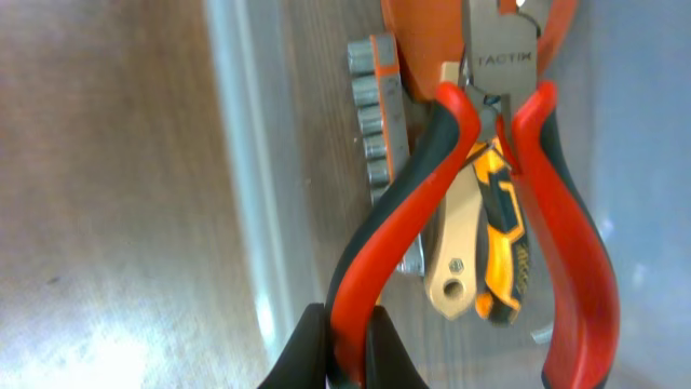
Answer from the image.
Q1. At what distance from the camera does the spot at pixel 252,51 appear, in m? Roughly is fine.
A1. Approx. 0.18 metres

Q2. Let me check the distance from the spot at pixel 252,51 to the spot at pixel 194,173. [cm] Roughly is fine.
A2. Approx. 7 centimetres

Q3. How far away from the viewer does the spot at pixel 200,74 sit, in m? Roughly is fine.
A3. Approx. 0.18 metres

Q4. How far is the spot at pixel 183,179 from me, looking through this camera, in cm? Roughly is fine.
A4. Approx. 18 centimetres

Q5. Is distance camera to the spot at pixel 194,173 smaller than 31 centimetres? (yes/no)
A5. Yes

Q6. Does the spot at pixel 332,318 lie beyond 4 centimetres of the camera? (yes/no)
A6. Yes

